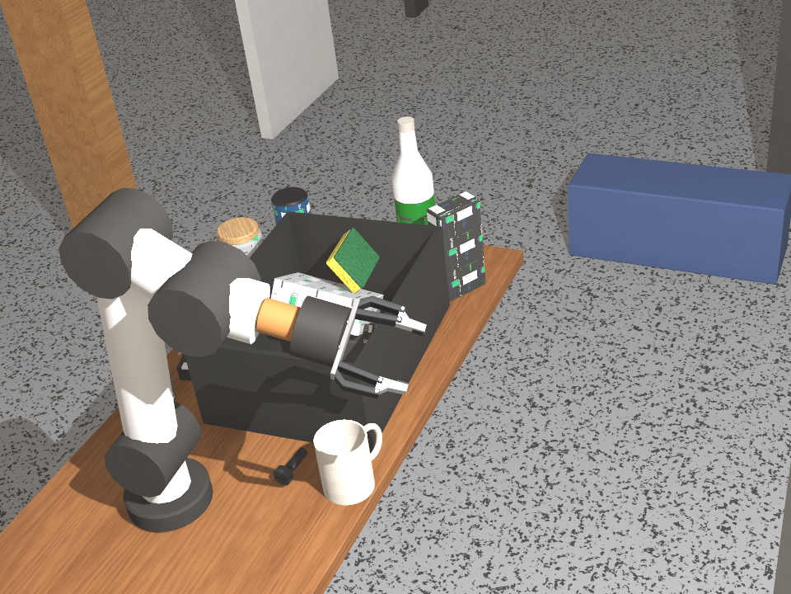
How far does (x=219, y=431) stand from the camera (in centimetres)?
180.0

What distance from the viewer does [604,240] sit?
10.361ft

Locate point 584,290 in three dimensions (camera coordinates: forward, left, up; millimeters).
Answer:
(3087, -530, 17)

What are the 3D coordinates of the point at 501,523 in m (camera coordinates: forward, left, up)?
(2.409, -0.232, -0.495)

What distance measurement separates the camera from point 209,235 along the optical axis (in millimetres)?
3558

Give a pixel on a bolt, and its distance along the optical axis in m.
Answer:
(287, 470), 1.666 m

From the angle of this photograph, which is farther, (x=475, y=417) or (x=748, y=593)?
(x=475, y=417)

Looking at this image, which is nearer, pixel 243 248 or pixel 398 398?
pixel 398 398

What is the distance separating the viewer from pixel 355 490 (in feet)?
5.307

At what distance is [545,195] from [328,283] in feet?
5.820

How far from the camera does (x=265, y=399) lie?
5.682ft

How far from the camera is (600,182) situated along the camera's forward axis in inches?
121.79

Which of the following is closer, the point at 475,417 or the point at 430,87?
the point at 475,417

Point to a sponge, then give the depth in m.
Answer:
(353, 261), 1.859 m

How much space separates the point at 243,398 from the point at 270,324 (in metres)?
0.453

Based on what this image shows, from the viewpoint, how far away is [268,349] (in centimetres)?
196.3

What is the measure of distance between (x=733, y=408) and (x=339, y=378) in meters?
1.593

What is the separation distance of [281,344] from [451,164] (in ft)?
6.311

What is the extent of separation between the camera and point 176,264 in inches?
52.37
